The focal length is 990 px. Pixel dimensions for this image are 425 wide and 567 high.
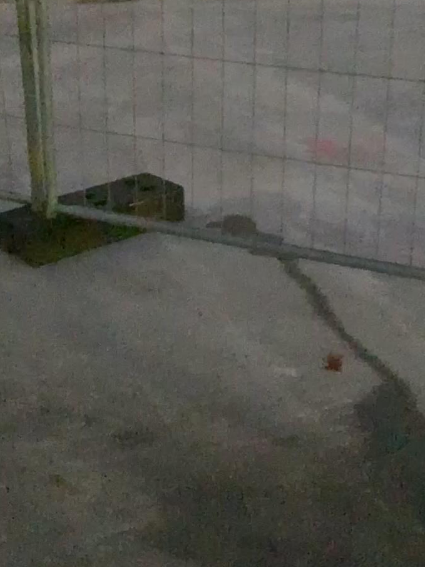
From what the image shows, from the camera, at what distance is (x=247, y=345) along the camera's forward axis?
2941mm

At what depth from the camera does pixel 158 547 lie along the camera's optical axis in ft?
7.13

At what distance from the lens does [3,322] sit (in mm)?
3064

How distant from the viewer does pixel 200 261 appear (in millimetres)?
3467

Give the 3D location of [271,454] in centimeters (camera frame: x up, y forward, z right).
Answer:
(-41, 247, 14)

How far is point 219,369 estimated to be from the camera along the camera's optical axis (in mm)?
2824

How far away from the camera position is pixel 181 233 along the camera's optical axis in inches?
143

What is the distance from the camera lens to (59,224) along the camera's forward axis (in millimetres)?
3595

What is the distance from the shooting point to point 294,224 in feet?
11.0

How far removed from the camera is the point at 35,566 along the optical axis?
2116 mm
